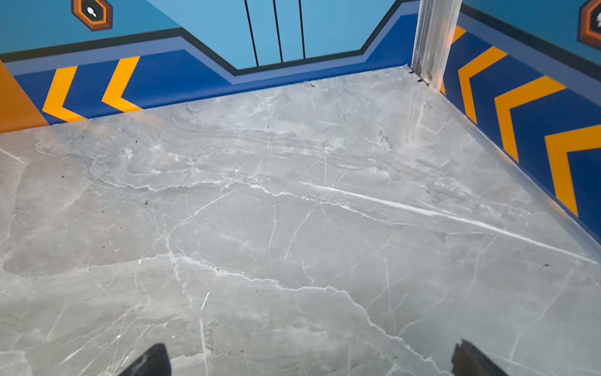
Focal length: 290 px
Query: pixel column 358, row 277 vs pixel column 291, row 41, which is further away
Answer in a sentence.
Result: As for pixel column 358, row 277 and pixel column 291, row 41, the farther away is pixel column 291, row 41.
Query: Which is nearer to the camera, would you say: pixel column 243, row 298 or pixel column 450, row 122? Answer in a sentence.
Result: Depth-wise, of pixel column 243, row 298 and pixel column 450, row 122, the nearer is pixel column 243, row 298.
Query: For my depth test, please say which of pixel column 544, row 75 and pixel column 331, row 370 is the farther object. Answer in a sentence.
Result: Measured from the camera, the farther of pixel column 544, row 75 and pixel column 331, row 370 is pixel column 544, row 75.
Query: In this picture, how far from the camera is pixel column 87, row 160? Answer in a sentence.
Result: Pixel column 87, row 160 is at a depth of 33.9 centimetres.
